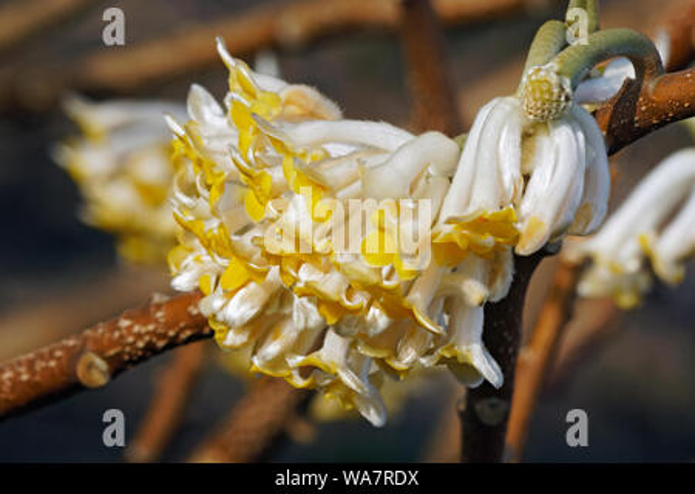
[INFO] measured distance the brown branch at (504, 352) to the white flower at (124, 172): 4.4 in
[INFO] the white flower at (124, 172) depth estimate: 9.1 in
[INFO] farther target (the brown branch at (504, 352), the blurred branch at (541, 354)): the blurred branch
